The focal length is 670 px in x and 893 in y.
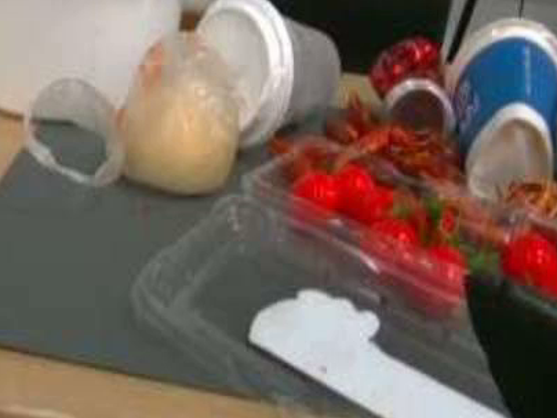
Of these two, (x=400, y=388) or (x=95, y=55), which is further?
(x=95, y=55)

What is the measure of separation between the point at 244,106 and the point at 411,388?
0.223 metres

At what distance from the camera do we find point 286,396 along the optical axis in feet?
0.933

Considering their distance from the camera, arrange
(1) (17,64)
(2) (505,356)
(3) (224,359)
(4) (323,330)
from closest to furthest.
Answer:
(2) (505,356)
(3) (224,359)
(4) (323,330)
(1) (17,64)

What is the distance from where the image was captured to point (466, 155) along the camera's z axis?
0.519m

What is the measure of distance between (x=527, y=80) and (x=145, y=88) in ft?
0.882

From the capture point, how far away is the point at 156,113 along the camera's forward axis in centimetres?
41.4

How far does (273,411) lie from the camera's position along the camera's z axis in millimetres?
285

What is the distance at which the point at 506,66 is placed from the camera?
532 millimetres

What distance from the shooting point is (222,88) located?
428mm

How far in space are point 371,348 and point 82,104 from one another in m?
0.204

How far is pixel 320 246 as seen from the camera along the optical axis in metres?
0.373

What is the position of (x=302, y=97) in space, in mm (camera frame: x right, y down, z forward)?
(17, -63, 537)

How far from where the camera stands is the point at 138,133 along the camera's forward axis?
41.7 cm

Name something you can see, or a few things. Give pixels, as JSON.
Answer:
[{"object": "clear plastic tray", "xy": [211, 291]}]

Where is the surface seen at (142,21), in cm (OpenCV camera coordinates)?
(-9.9, -10.4, 49.5)

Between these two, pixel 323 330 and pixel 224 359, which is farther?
pixel 323 330
